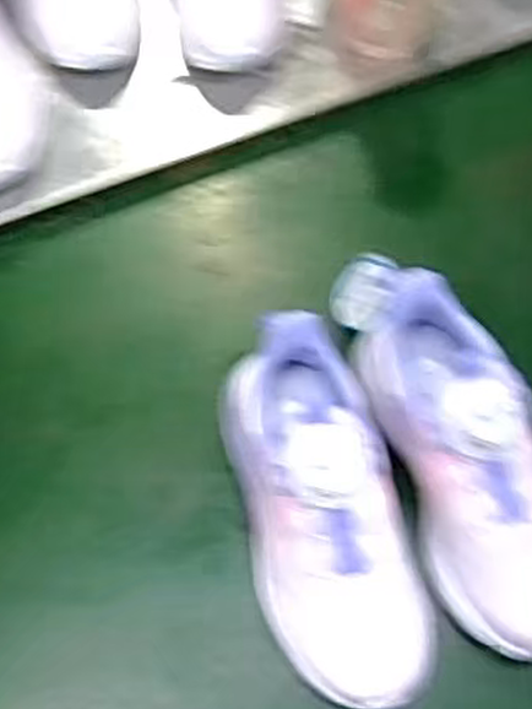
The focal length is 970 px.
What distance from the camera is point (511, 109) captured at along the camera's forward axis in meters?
0.72

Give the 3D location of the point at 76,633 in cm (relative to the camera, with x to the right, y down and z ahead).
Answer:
(-11.7, 17.2, 58.4)

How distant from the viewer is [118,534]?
1.975 feet

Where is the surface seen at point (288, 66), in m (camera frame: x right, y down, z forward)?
(0.015, -0.198, 0.676)

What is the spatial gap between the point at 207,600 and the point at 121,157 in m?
0.31

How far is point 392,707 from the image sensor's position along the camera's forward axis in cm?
53.8

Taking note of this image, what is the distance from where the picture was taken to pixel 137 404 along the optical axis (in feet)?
2.06

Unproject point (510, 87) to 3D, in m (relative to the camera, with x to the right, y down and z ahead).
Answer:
(0.181, -0.198, 0.736)

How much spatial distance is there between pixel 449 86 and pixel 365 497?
0.35 metres

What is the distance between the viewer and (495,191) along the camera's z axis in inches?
27.05

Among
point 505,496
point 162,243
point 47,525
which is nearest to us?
point 505,496

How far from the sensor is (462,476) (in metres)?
0.55

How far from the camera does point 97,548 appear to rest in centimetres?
60.1

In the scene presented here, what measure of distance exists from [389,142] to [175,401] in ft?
0.80

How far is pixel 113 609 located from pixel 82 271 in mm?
229

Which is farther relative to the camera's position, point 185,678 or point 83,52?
point 83,52

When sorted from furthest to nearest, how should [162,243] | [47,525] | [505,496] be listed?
[162,243], [47,525], [505,496]

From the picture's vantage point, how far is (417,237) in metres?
0.67

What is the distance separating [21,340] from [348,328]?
0.22 metres

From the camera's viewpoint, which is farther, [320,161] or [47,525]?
[320,161]

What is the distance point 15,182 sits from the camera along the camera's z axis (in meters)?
0.63

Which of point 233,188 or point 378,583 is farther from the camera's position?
point 233,188

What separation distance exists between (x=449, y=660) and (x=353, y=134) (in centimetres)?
36.4
